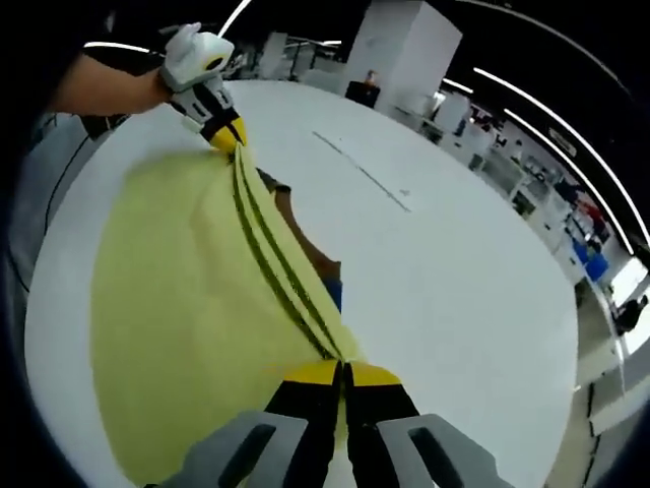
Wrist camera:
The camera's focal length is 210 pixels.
### The yellow garment at (173, 305) — depth?
The z-distance from the camera to the yellow garment at (173, 305) is 10.7 cm.

